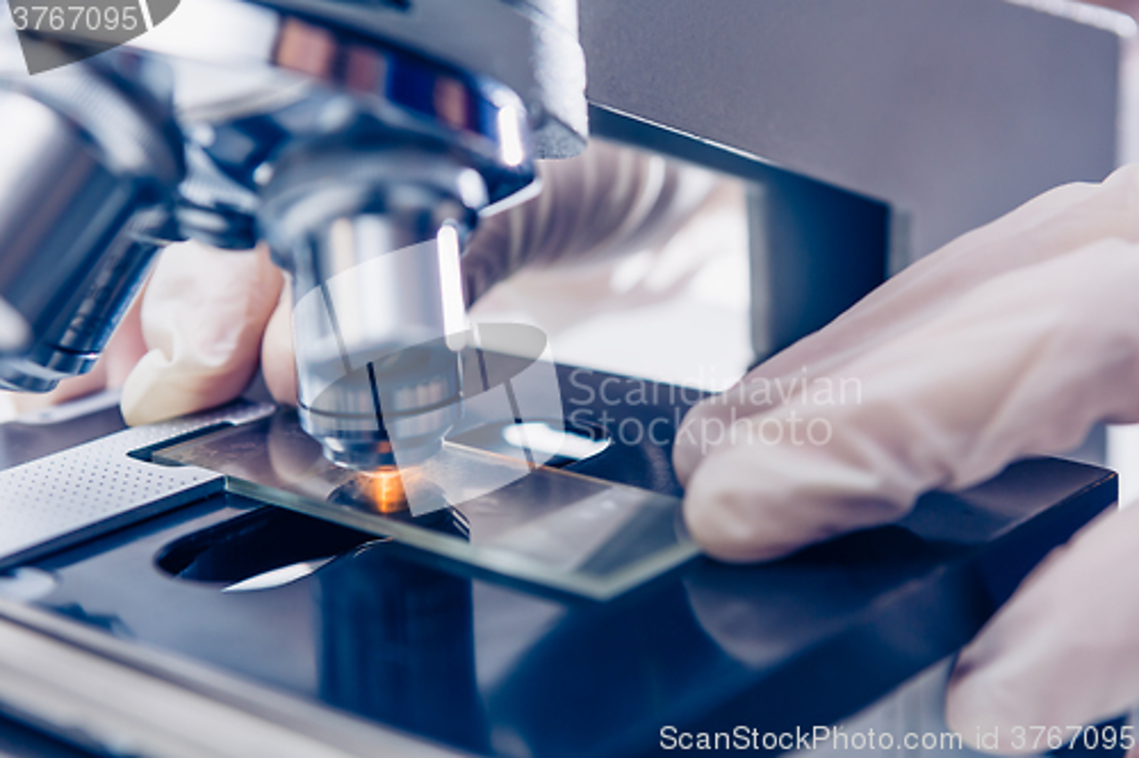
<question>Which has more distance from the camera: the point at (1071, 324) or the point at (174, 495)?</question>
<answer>point at (174, 495)</answer>
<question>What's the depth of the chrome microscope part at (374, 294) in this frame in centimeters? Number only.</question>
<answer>18.6</answer>
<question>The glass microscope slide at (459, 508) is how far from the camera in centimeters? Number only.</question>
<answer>20.9</answer>
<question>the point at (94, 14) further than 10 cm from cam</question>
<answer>Yes</answer>
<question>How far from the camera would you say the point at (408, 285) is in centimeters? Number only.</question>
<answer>18.7</answer>
